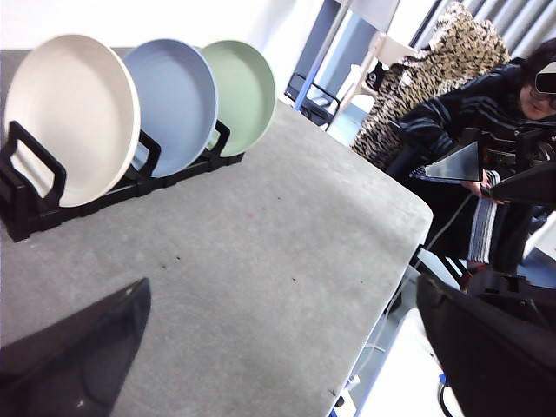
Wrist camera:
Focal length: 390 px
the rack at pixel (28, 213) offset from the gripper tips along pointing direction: 28.9 centimeters.
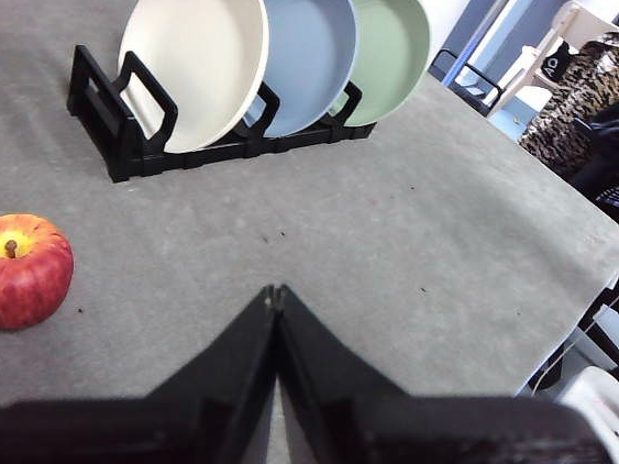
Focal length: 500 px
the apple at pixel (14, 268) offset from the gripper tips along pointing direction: 16.5 centimeters.
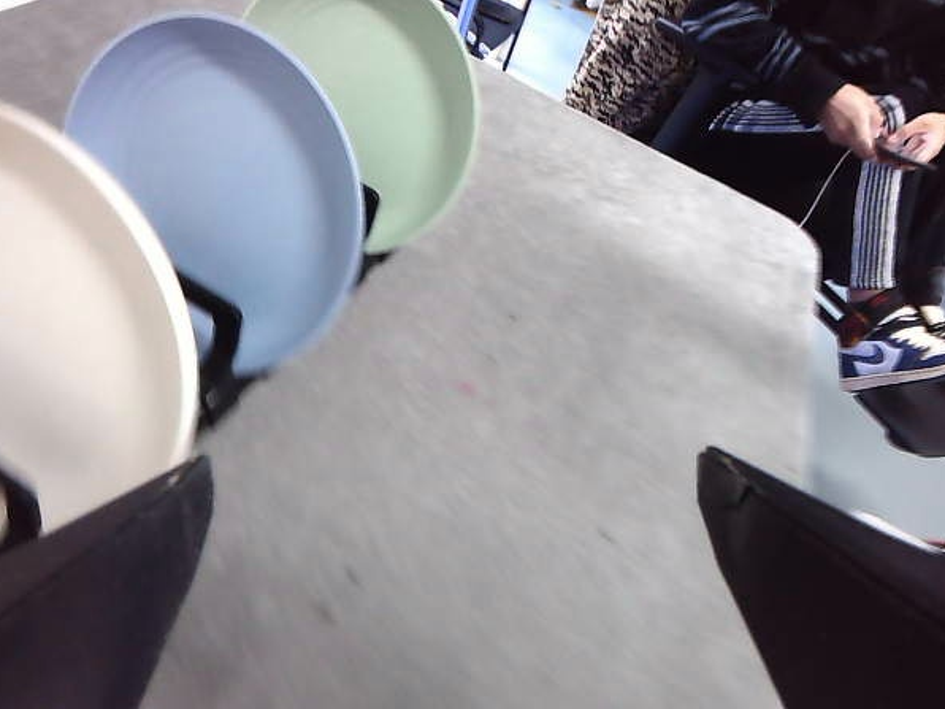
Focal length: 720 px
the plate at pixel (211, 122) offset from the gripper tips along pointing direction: 32.4 centimeters.
